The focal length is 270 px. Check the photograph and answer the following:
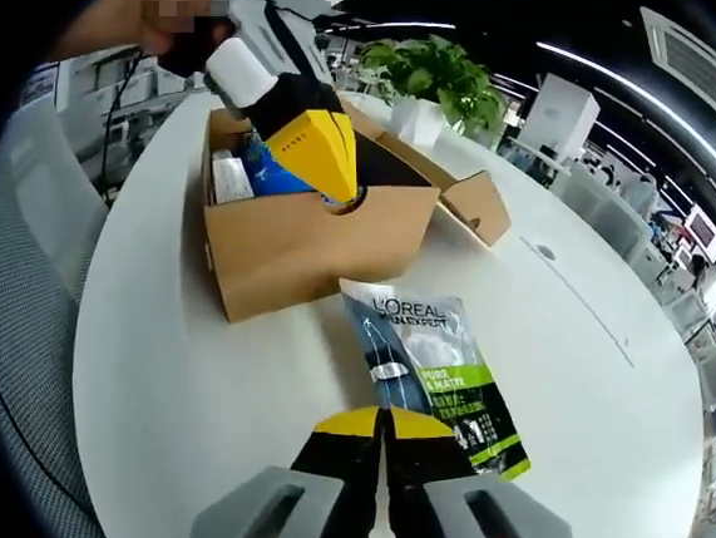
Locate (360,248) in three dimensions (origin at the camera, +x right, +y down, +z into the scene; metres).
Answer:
(0.002, -0.013, 0.178)

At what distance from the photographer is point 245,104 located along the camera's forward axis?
0.089 meters

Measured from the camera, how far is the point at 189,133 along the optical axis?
1.466 ft

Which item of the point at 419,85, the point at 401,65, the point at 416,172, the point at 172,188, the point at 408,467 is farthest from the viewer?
the point at 401,65

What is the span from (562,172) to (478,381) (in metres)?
3.230

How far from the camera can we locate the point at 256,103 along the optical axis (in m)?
0.090

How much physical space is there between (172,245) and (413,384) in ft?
0.774

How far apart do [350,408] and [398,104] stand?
68.8 cm

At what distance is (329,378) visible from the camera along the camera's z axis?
15.3cm

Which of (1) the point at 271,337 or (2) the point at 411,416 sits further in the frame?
(1) the point at 271,337

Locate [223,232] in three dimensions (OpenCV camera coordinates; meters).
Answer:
(-0.066, -0.018, 0.117)

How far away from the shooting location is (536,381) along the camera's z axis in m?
0.173

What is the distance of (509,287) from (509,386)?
0.426ft

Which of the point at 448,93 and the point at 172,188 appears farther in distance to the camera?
the point at 448,93

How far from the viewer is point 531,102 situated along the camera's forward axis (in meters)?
3.956

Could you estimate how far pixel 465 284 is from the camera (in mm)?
247

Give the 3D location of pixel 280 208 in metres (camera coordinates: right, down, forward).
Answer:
(-0.039, -0.030, 0.126)

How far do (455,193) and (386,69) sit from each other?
1.909 ft

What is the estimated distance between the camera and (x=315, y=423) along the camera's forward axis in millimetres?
130

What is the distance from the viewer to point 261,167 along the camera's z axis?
247 millimetres

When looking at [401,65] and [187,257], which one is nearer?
[187,257]

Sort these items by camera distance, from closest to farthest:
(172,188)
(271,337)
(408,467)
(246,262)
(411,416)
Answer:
(408,467), (411,416), (246,262), (271,337), (172,188)

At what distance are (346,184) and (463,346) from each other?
0.133 m
